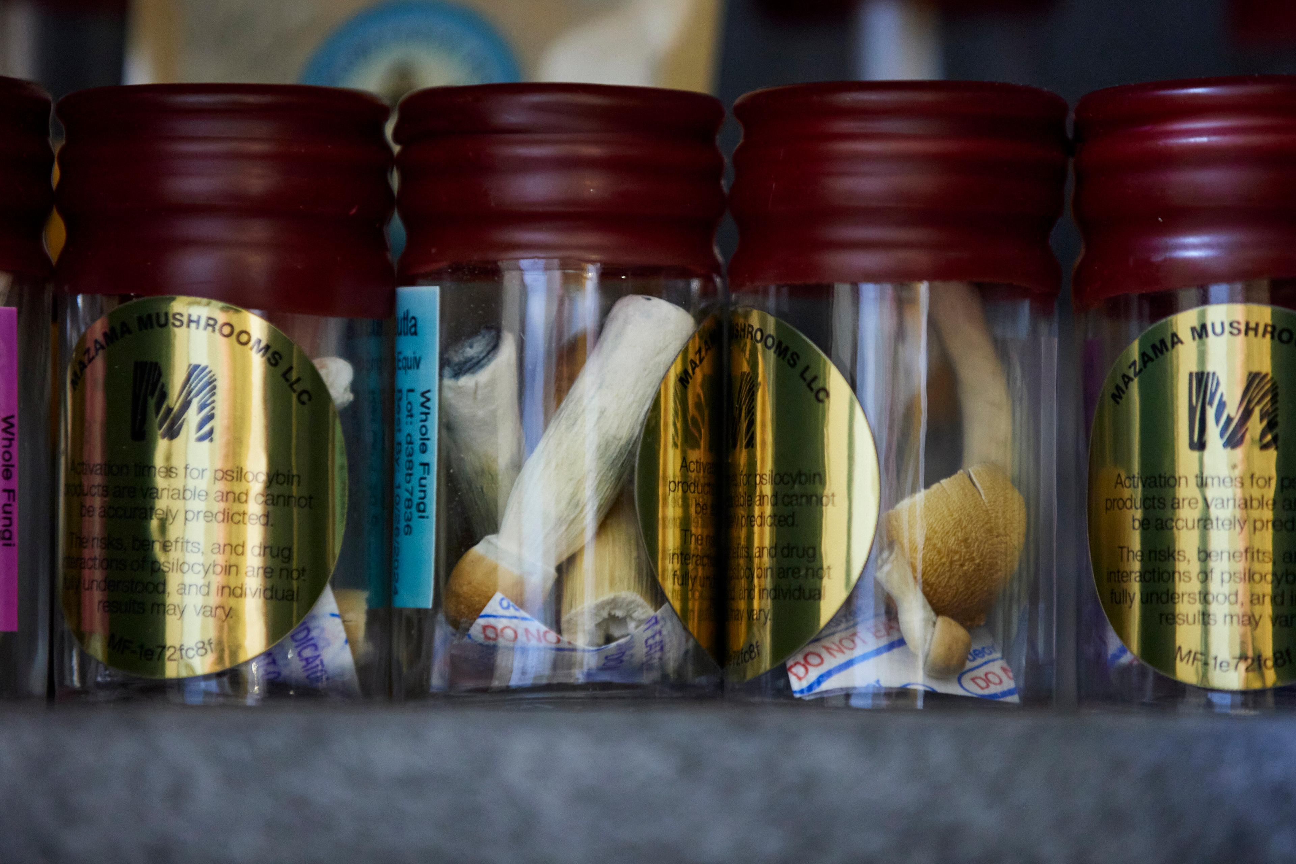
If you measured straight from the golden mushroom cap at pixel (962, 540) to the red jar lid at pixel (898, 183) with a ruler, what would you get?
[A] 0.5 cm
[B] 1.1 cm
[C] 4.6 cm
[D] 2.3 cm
C
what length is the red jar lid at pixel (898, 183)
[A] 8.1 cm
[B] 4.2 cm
B
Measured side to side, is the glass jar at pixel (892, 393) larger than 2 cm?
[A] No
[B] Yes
B
